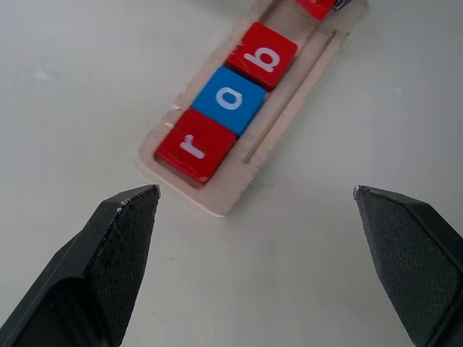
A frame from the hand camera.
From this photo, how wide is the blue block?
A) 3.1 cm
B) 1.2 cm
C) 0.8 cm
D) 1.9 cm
A) 3.1 cm
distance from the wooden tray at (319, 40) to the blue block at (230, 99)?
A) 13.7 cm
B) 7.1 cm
B) 7.1 cm
